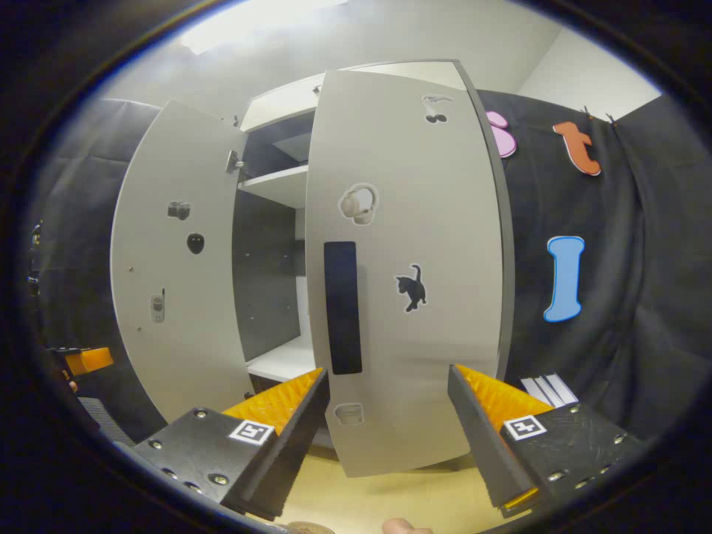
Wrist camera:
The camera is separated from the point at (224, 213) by 41.7cm.
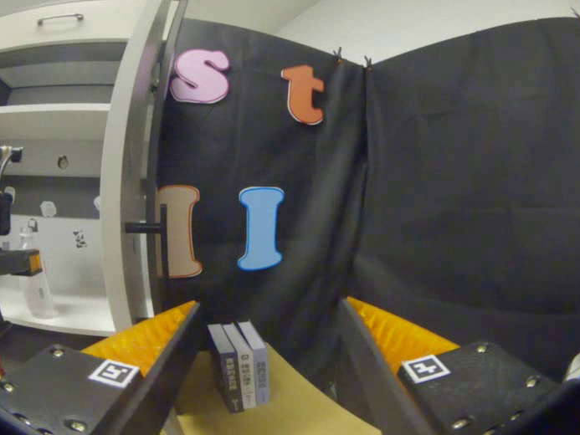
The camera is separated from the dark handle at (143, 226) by 20.1cm.
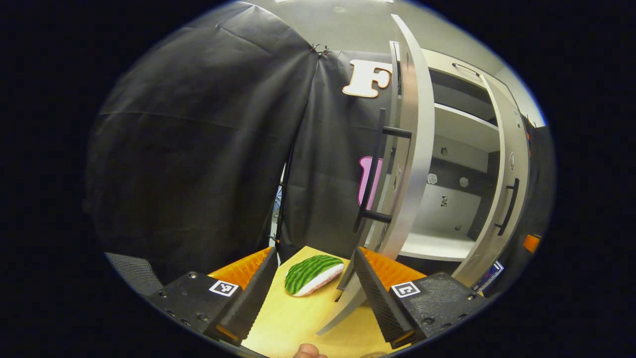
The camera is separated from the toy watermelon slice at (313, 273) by 45.7cm.
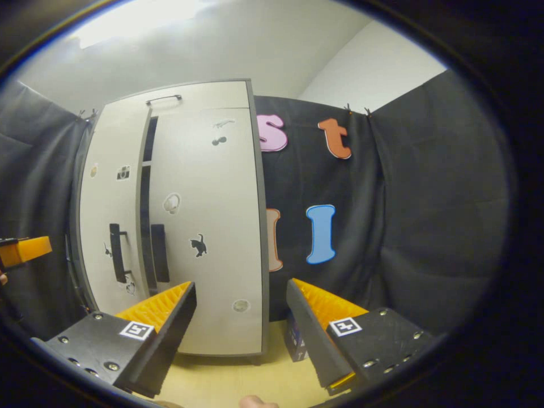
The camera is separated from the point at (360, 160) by 92.7cm.
